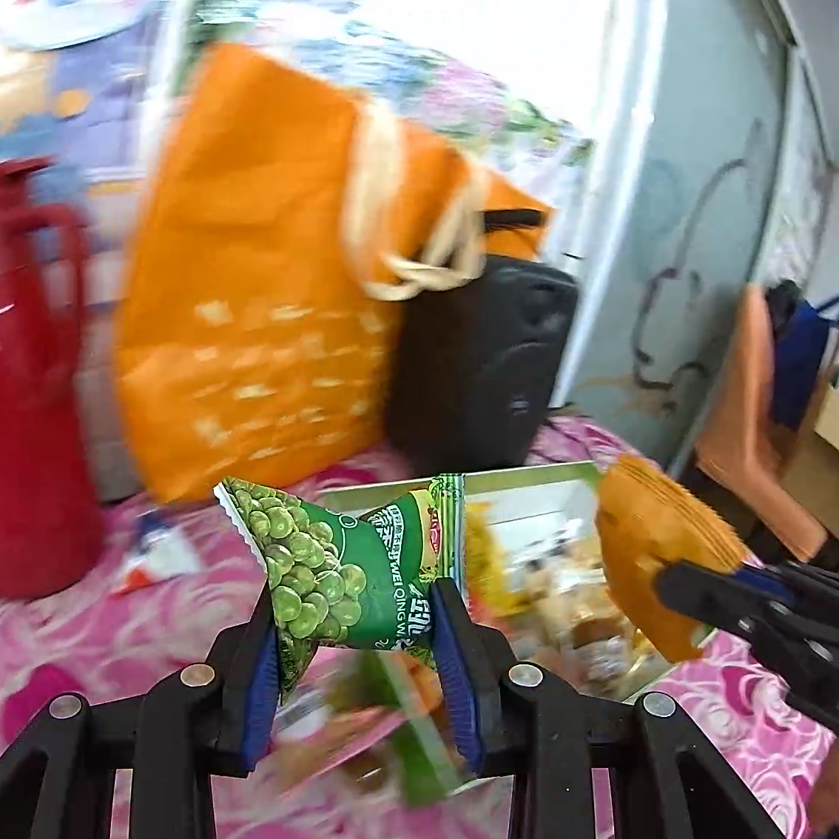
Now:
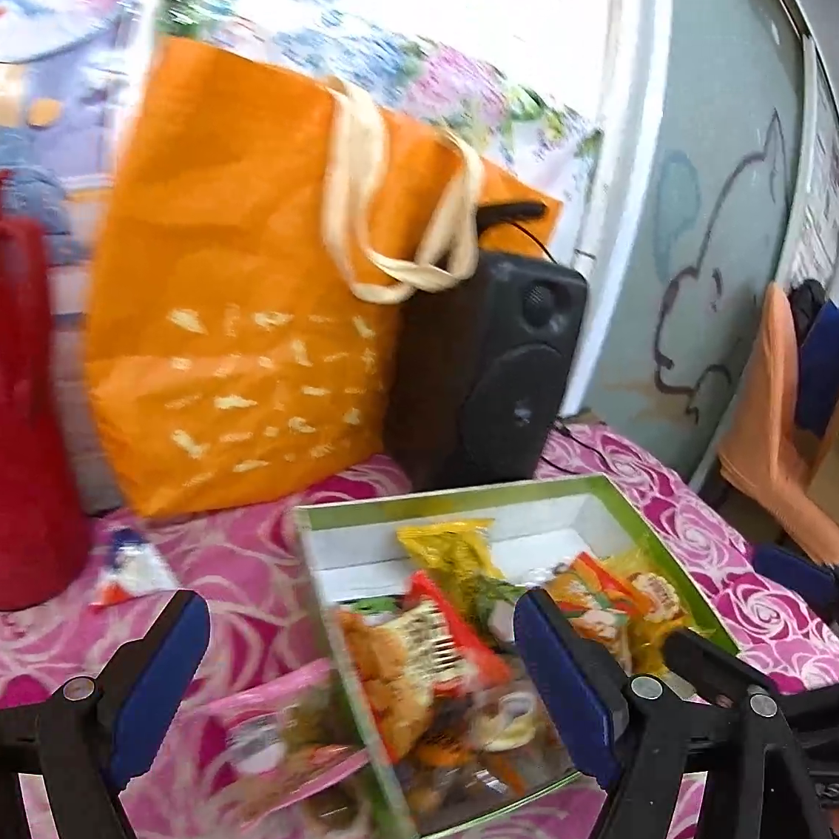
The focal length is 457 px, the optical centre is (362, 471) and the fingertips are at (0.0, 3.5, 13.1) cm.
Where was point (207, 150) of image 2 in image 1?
[243, 152]
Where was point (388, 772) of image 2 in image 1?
[427, 728]
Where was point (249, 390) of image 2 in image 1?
[269, 380]
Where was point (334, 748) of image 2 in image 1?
[370, 711]
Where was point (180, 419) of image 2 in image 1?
[204, 407]
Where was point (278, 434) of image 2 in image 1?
[292, 423]
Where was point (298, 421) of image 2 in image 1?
[311, 410]
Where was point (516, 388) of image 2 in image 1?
[514, 382]
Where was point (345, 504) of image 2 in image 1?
[361, 488]
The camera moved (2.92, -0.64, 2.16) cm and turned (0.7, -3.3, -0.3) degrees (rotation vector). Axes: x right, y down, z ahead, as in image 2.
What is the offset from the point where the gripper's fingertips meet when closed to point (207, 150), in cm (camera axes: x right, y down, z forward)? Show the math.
In image 1: (243, 152)
Lens distortion: too large to triangulate
Depth ≈ 18.8 cm
Right of the camera ≈ -8.2 cm
Down from the camera ≈ -17.0 cm
From the fingertips = (right, down, depth) − fingertips = (-8.2, -17.0, 18.8) − (0.0, 3.5, 13.1) = (-8.2, -20.5, 5.7) cm
Between the fingers? no
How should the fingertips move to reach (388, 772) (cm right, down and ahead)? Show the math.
In image 1: (427, 728)
Lens distortion: too large to triangulate
Depth ≈ 16.7 cm
Right of the camera ≈ 1.1 cm
Down from the camera ≈ 13.0 cm
From the fingertips = (right, down, depth) − fingertips = (1.1, 13.0, 16.7) − (0.0, 3.5, 13.1) = (1.1, 9.5, 3.6) cm
Between the fingers? no
